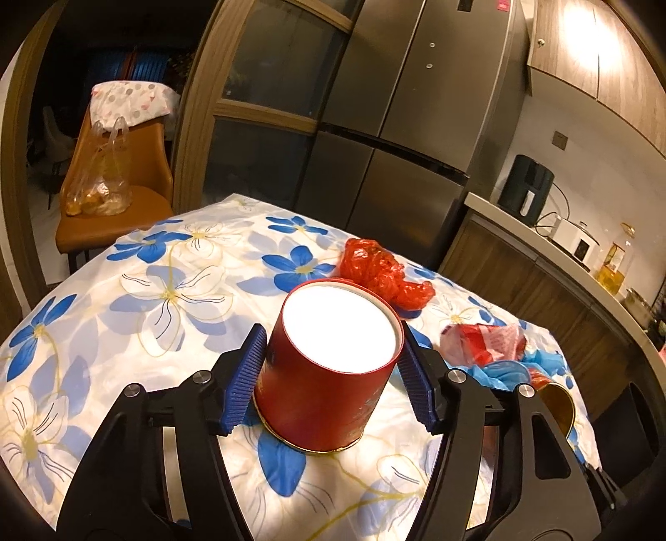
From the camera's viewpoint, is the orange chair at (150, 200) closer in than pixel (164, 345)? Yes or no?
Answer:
no
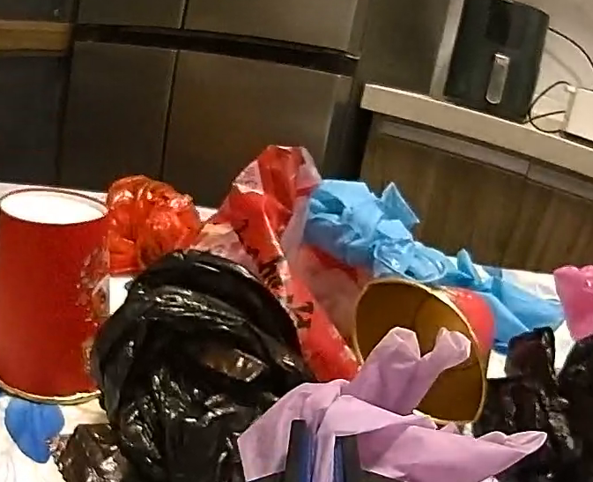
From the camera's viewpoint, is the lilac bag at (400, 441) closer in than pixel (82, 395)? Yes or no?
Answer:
yes
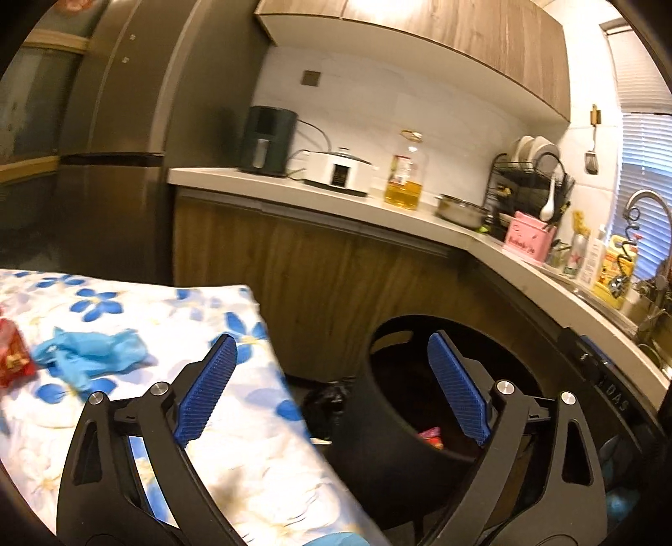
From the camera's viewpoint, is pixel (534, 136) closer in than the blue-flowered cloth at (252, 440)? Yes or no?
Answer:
no
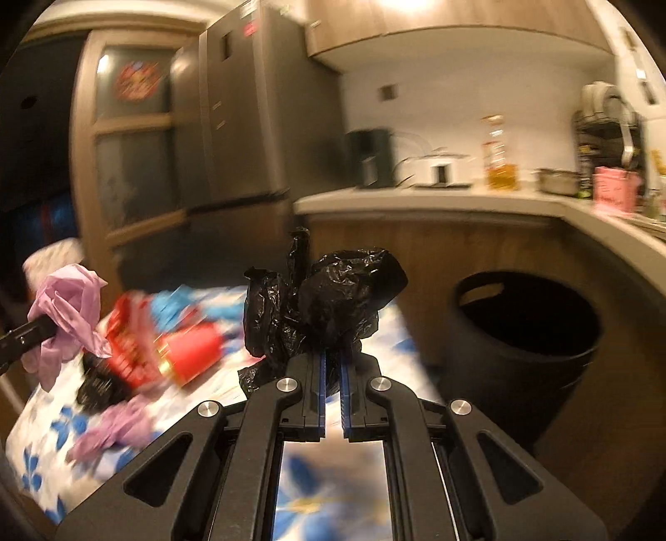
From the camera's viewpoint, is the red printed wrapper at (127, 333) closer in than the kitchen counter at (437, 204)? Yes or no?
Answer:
yes
